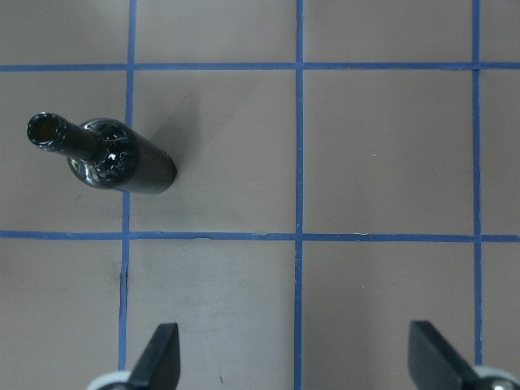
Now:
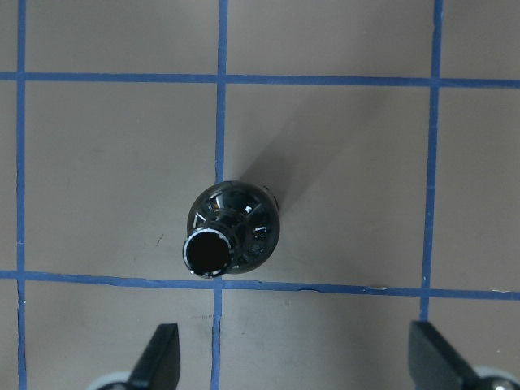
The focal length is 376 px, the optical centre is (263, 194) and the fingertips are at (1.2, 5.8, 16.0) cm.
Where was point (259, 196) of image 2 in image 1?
[129, 133]
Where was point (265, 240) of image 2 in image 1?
[125, 160]
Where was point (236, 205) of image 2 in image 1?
[104, 133]
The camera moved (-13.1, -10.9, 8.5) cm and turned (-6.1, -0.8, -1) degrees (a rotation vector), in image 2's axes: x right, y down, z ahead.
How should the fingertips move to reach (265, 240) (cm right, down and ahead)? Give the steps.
Match in image 1: (125, 160)
Lens distortion: small
Corrected for the turn = (125, 160) rotated by (6.1, 0.8, 1) degrees = (130, 117)
Disparity in x = 130 − 265 = -135 px
Pixels from centre = 130 − 263 = -133 px
Depth = (focal length × move right − pixels from centre × move ahead) ÷ disparity = (376 × (-13.1) − (-133) × 8.5) ÷ (-135) = (-4925.6 − (-1130.5)) ÷ (-135) = -3795.1 ÷ (-135) = 28.1 cm
Right of the camera = (x − centre x) × depth ÷ focal length = (265 − 263) × 28.1 ÷ 376 = 0.1 cm
Down from the camera = (y − centre y) × depth ÷ focal length = (240 − 194) × 28.1 ÷ 376 = 3.4 cm
From the fingertips = (right, down, depth) − fingertips = (0.1, 3.4, 28.1) − (1.2, 5.8, 16.0) = (-1.1, -2.4, 12.1) cm
Between the fingers? no
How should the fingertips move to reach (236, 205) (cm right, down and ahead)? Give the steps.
Match in image 1: (104, 133)
Lens distortion: small
Corrected for the turn = (104, 133) rotated by (6.1, 0.8, 1) degrees = (108, 89)
Disparity in x = 108 − 236 = -128 px
Pixels from centre = 108 − 263 = -155 px
Depth = (focal length × move right − pixels from centre × move ahead) ÷ disparity = (376 × (-13.1) − (-155) × 8.5) ÷ (-128) = (-4925.6 − (-1317.5)) ÷ (-128) = -3608.1 ÷ (-128) = 28.2 cm
Right of the camera = (x − centre x) × depth ÷ focal length = (236 − 263) × 28.2 ÷ 376 = -2.0 cm
Down from the camera = (y − centre y) × depth ÷ focal length = (205 − 194) × 28.2 ÷ 376 = 0.8 cm
From the fingertips = (right, down, depth) − fingertips = (-2.0, 0.8, 28.2) − (1.2, 5.8, 16.0) = (-3.2, -5.0, 12.2) cm
Between the fingers? no
